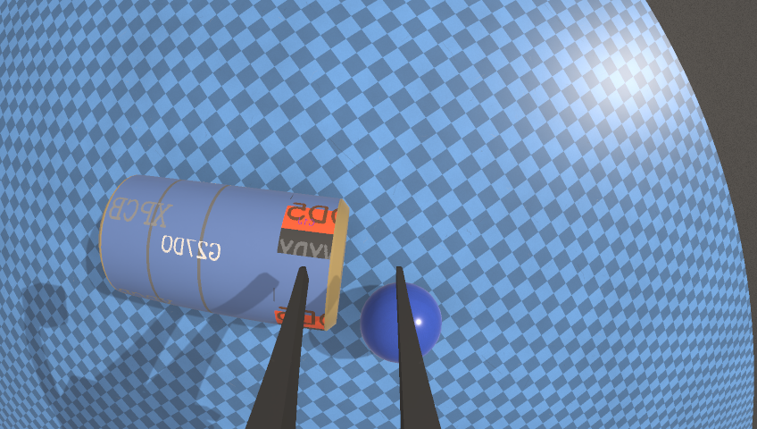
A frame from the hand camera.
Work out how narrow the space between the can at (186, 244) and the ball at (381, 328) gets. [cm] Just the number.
1.3
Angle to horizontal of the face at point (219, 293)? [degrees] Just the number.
22
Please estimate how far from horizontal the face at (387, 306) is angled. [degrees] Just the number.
52
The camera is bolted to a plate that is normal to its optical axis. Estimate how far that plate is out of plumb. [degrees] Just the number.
83
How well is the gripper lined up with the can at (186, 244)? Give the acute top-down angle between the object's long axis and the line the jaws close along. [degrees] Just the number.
8
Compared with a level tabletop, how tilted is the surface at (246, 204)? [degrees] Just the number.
56
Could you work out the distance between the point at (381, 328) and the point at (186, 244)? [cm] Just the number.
10.1
